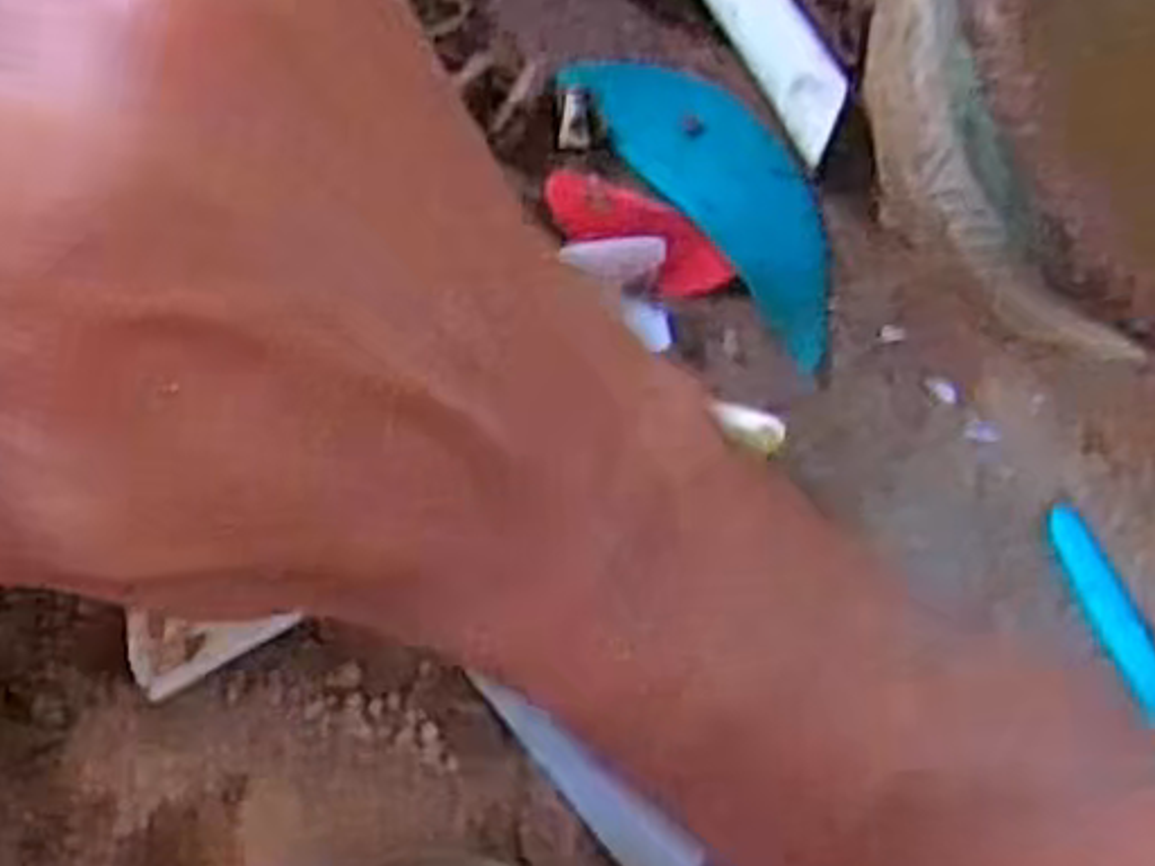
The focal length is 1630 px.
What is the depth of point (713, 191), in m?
0.522
